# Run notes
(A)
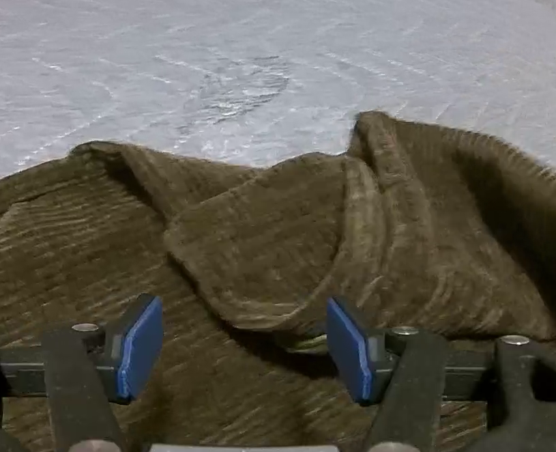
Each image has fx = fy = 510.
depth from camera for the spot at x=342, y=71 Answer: The depth is 0.47 m.
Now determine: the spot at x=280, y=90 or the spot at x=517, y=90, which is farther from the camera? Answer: Farther: the spot at x=517, y=90
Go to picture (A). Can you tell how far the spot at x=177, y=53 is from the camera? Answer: Around 0.44 m.
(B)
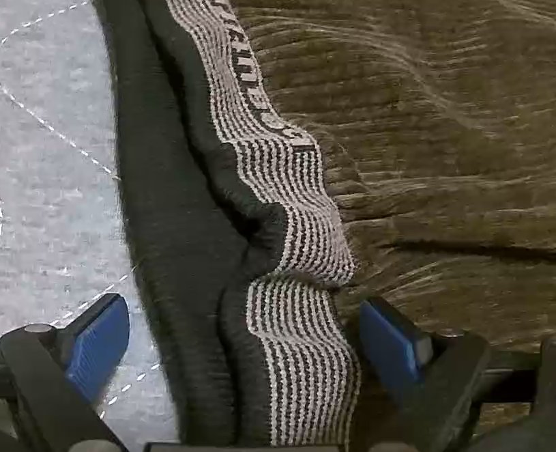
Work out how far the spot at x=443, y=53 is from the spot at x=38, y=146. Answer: I'd say 0.21 m.
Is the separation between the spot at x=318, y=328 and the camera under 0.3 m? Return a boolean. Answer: True
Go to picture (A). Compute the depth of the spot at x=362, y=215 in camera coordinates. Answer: It's about 0.25 m away.
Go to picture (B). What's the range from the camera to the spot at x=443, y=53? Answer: The spot at x=443, y=53 sits about 0.25 m away.
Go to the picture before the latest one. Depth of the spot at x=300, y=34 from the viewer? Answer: Depth: 0.51 m.
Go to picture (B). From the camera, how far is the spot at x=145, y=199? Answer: The camera is 0.17 m from the spot at x=145, y=199.
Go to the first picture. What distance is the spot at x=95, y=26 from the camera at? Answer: Maybe 0.45 m.
